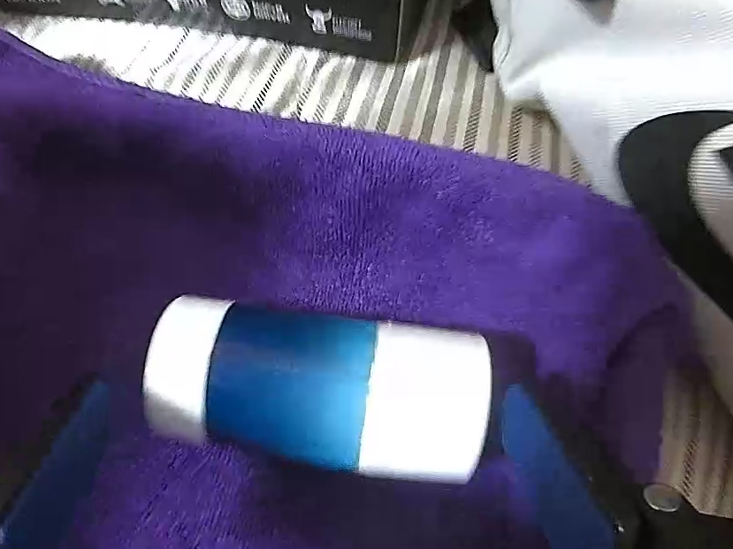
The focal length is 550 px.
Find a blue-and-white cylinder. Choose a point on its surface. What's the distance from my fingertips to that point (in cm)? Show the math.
Where the fingertips would meet: at (311, 385), depth: about 12.9 cm
Blue-and-white cylinder: at (376, 398), depth: about 10.8 cm
Ahead = object depth - fingertip depth = 10.8 - 12.9 = -2.1 cm
Right of the fingertips: about 1.3 cm
Down from the fingertips: about -0.3 cm
Total distance = sqrt(ahead^2 + right^2 + down^2) = sqrt((-2.1)^2 + 1.3^2 + (-0.3)^2) = 2.5 cm
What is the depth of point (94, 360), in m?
0.149
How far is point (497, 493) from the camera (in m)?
0.125
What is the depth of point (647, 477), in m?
0.098
